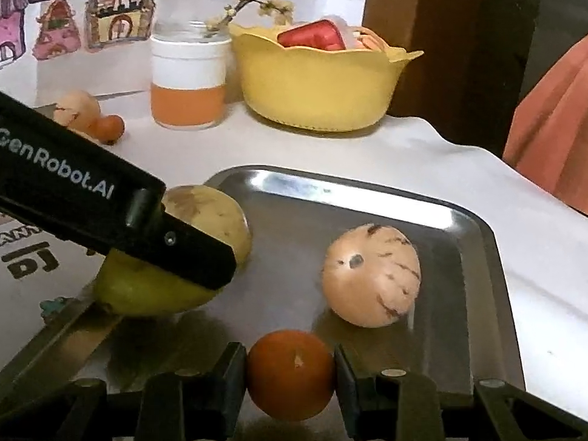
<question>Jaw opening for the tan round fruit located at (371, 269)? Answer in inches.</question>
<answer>~1.9 in.</answer>
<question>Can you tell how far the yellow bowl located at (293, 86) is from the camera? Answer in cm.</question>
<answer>~43.2 cm.</answer>
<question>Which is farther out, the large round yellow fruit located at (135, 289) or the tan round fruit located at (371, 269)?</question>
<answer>The tan round fruit.</answer>
